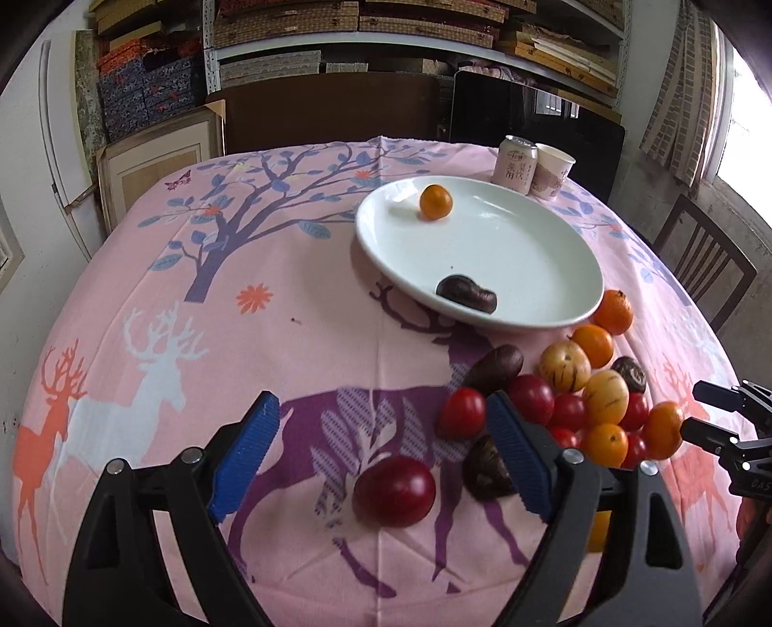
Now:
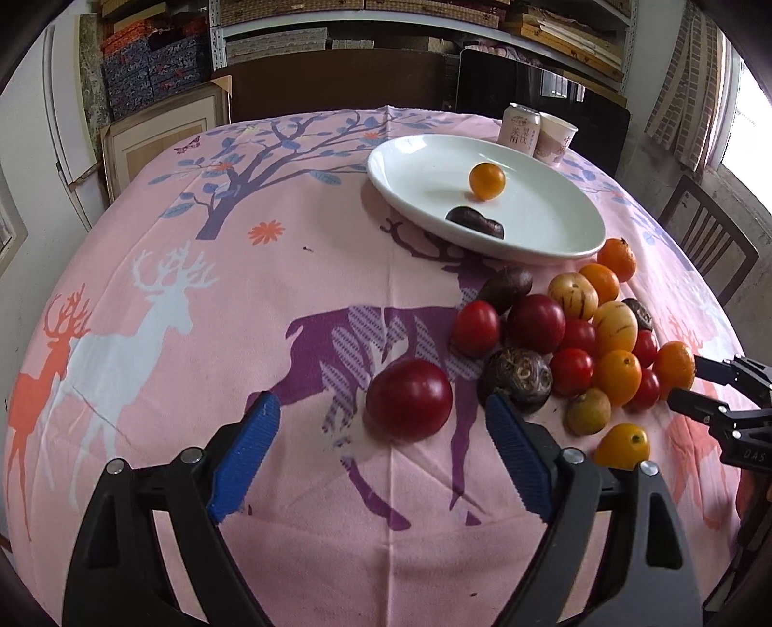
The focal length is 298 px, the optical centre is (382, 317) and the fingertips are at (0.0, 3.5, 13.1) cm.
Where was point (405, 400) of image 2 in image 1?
[390, 494]
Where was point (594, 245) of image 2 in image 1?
[591, 307]
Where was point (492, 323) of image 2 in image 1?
[479, 410]
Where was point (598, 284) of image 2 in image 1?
[592, 350]
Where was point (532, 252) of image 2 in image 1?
[526, 326]
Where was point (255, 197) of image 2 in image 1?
[243, 251]
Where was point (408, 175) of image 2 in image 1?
[399, 233]
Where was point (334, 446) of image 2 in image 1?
[326, 527]
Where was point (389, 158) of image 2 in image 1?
[379, 212]
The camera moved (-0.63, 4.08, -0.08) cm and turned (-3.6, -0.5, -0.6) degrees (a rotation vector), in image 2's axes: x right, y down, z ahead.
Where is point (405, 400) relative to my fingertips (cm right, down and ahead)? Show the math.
Same point in image 1: (390, 494)
Lens distortion: too large to triangulate
Depth by eye ≈ 12.2 cm
Right of the camera = (x - centre x) · depth / focal length = (405 - 382) · 12.2 / 298 = 0.9 cm
Down from the camera = (y - centre y) · depth / focal length = (400 - 317) · 12.2 / 298 = 3.4 cm
From the fingertips = (right, down, depth) - fingertips = (0.9, 3.4, 12.2) - (0.0, 3.5, 13.1) = (0.9, -0.1, -0.9) cm
Would the fingertips close on that exact spot? yes
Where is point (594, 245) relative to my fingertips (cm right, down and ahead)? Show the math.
Same point in image 1: (591, 307)
Lens distortion: too large to triangulate
Depth by eye ≈ 20.9 cm
Right of the camera ≈ 18.9 cm
Down from the camera ≈ -6.4 cm
From the fingertips = (right, down, depth) - fingertips = (18.9, -6.4, 20.9) - (0.0, 3.5, 13.1) = (18.9, -9.9, 7.8) cm
Would the fingertips close on that exact spot? no
